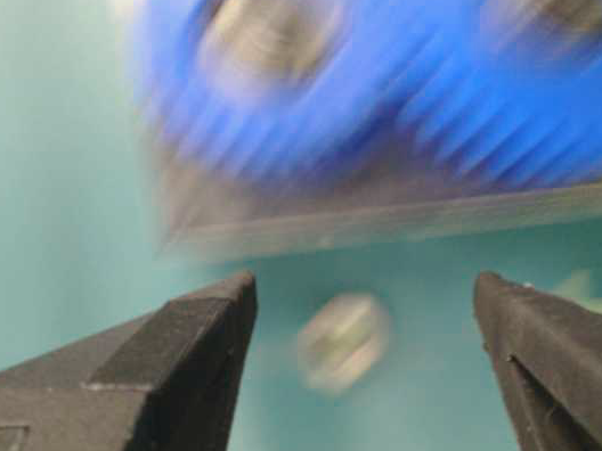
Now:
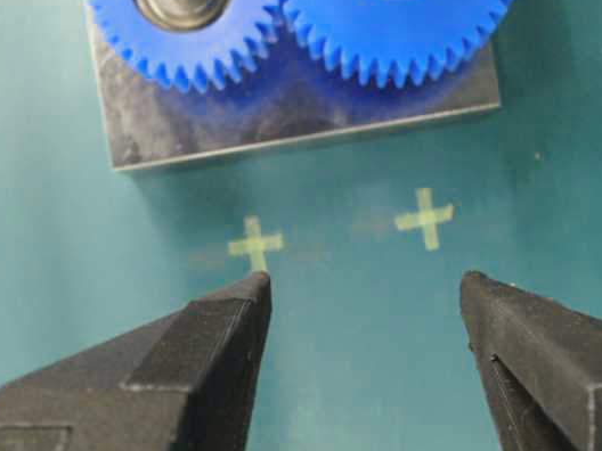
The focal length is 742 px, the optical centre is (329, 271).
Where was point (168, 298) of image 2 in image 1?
hidden
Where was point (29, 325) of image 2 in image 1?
hidden
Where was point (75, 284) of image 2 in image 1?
hidden
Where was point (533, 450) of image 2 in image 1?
on the gripper
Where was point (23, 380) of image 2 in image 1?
on the gripper
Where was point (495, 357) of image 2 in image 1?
on the gripper
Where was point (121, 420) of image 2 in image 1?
on the gripper
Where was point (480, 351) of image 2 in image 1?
on the gripper
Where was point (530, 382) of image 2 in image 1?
on the gripper
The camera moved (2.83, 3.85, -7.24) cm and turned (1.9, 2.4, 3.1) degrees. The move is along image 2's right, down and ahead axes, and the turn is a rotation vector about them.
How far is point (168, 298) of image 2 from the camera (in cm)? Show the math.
In image 1: hidden, so can't triangulate
Depth ≈ 30.6 cm
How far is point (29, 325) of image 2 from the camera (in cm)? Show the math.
In image 1: hidden, so can't triangulate
Depth ≈ 30.7 cm
